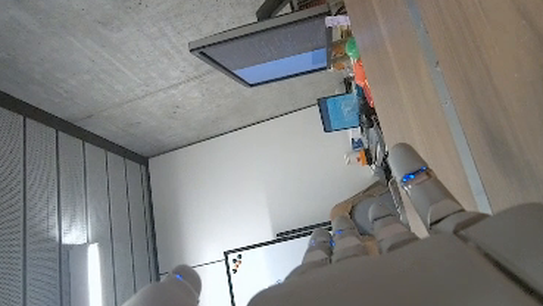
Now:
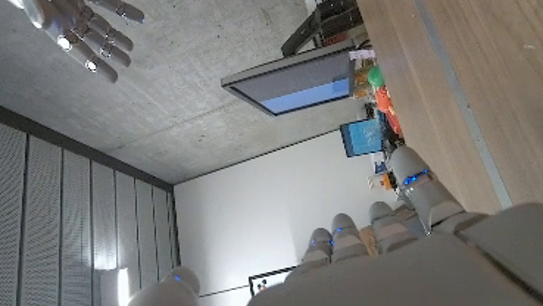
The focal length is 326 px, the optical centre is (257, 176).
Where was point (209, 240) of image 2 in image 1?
[185, 215]
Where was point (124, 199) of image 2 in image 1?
[94, 172]
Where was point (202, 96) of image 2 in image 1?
[175, 64]
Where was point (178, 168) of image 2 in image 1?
[153, 141]
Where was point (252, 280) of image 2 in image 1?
[227, 255]
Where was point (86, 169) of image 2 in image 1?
[51, 140]
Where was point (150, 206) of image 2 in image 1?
[124, 180]
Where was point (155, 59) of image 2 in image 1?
[122, 21]
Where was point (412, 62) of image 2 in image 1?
[383, 20]
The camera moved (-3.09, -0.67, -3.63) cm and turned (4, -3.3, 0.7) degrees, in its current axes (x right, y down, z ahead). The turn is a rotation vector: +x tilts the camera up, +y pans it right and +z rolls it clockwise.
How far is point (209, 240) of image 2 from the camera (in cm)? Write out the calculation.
Match in image 1: (185, 215)
Lens distortion: small
With the camera's turn undone = (185, 215) rotated by (-4, 3.3, -0.7) degrees = (204, 239)
Disparity in x = 204 - 209 = -5 px, too small to triangulate
Depth ~ 252.0 cm
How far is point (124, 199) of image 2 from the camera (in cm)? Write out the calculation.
Match in image 1: (94, 172)
Lens distortion: small
With the camera's turn undone = (94, 172) rotated by (-4, 3.3, -0.7) degrees = (117, 196)
Disparity in x = 117 - 124 = -7 px, too small to triangulate
Depth ~ 217.3 cm
